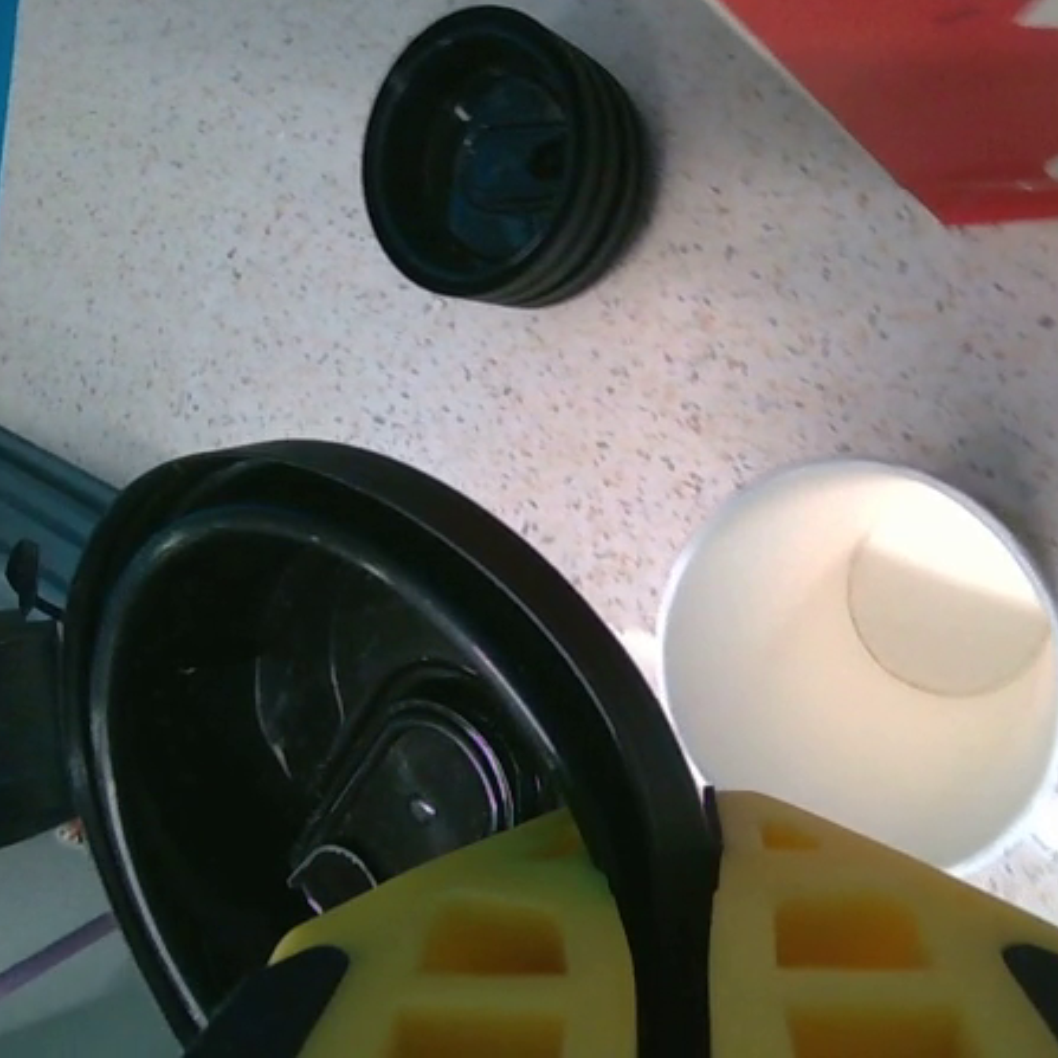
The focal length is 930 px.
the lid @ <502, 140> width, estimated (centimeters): 9.4
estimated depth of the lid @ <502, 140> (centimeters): 30.9
